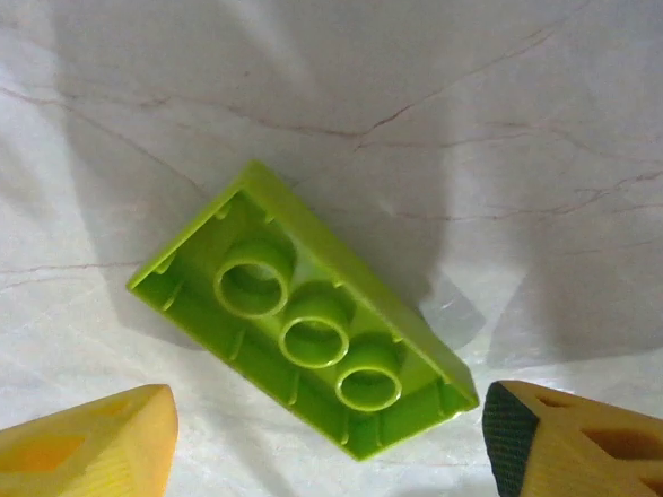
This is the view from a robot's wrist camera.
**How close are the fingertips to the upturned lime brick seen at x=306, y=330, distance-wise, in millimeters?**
18 millimeters.

